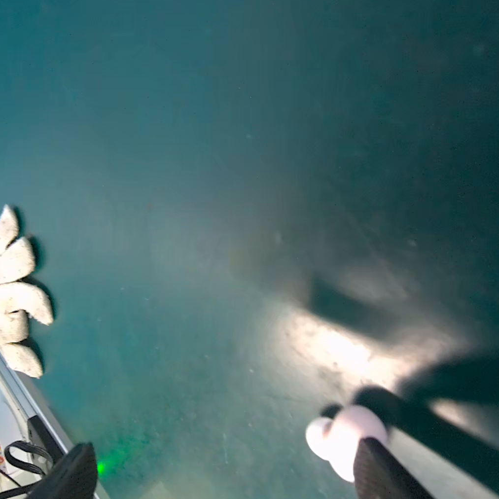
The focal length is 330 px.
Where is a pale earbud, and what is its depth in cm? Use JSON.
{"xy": [341, 440], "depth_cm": 10.4}
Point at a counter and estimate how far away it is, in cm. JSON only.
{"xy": [200, 202], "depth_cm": 13.9}
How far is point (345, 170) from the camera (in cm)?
9.8
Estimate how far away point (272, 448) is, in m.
0.140
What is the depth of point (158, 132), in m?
0.148
